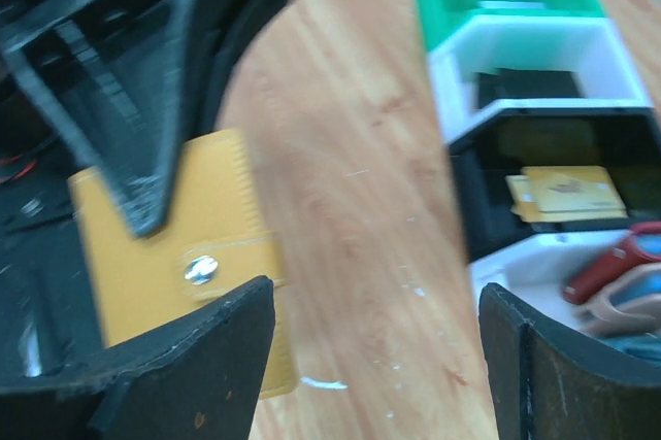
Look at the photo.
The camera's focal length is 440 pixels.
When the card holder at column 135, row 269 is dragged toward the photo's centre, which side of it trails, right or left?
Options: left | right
left
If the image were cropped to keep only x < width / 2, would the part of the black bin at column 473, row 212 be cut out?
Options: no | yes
yes
